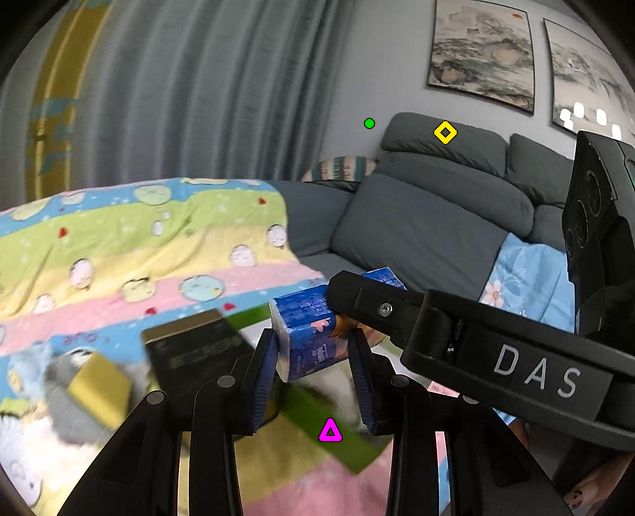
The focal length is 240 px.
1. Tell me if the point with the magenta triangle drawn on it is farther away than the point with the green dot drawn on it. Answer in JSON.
{"answer": false}
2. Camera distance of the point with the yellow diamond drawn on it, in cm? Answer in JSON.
{"answer_cm": 77.9}
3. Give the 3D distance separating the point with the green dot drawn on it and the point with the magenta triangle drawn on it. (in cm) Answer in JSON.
{"answer_cm": 138.1}
